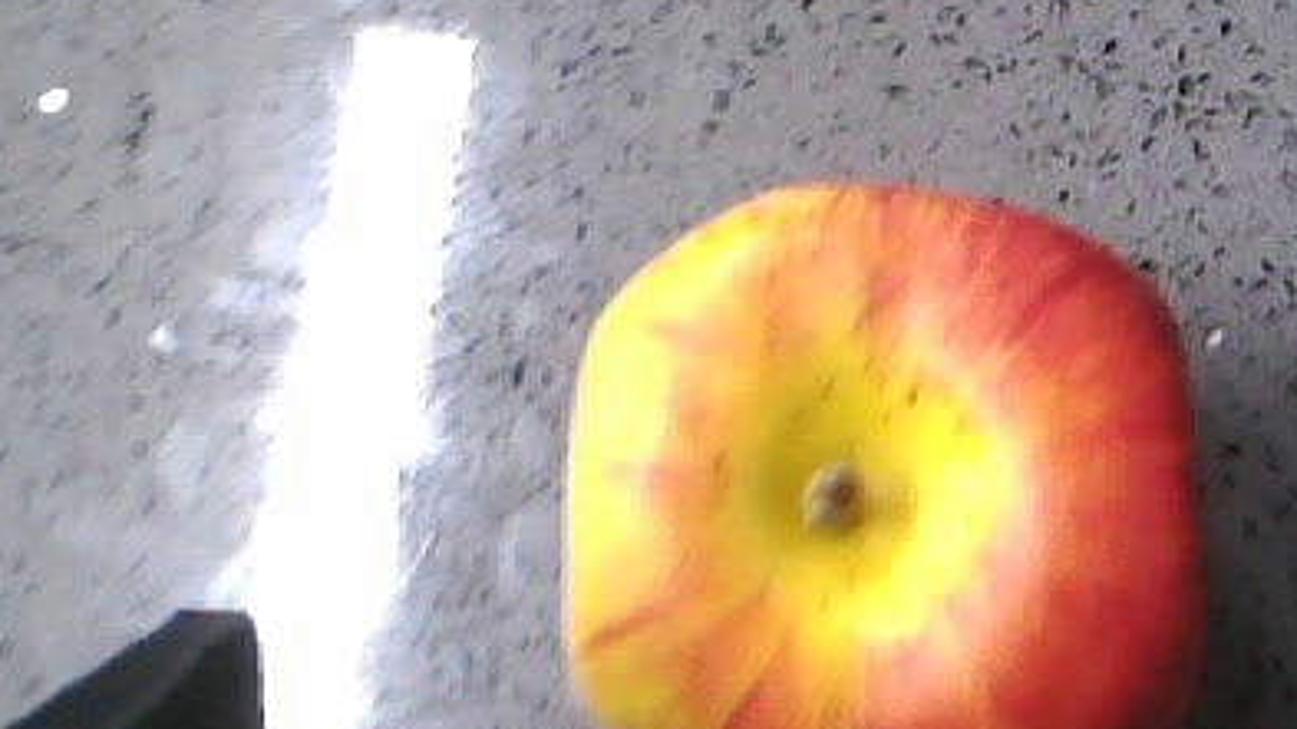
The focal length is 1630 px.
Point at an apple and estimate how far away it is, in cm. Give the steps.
Location: (886, 555)
Opposite edges: (569, 512), (1196, 512)
Size in the image = 1196 - 569 = 627 px
Actual size ≈ 5.9 cm
Depth = focal length * actual size / size in the image = 1630 * 5.9 / 627 = 15.3 cm
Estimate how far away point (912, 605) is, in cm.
15.0
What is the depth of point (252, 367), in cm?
23.2
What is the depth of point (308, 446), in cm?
22.8
